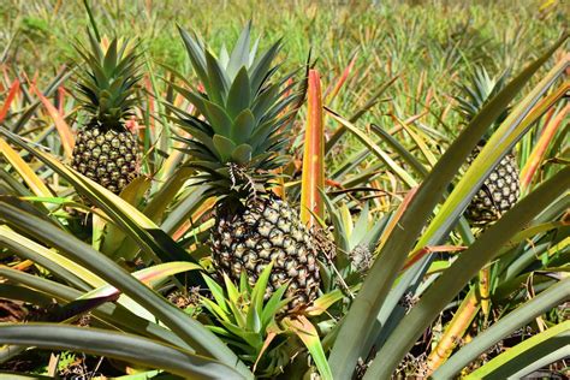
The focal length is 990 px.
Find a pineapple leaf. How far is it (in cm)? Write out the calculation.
Location: (195, 55)
Edge pixels: (179, 25), (208, 84)
Size in pixels = √((208 − 179)² + (84 − 25)²) = 66 px
True size ≈ 7.6 cm
Distance = focal length × true size / size in pixels = 990 × 7.6 / 66 = 114.0 cm
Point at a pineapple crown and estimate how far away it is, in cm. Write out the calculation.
Location: (236, 114)
Edge pixels: (237, 197), (248, 23)
Size in pixels = √((248 − 237)² + (197 − 23)²) = 174 px
True size ≈ 20.5 cm
Distance = focal length × true size / size in pixels = 990 × 20.5 / 174 = 116.6 cm
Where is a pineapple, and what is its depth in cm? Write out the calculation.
Location: (248, 165)
Edge pixels: (221, 52), (291, 307)
Size in pixels = √((291 − 221)² + (307 − 52)²) = 264 px
True size ≈ 31.1 cm
Distance = focal length × true size / size in pixels = 990 × 31.1 / 264 = 116.6 cm
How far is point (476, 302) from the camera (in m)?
1.384
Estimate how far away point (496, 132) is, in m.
1.027
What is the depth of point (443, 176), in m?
0.958
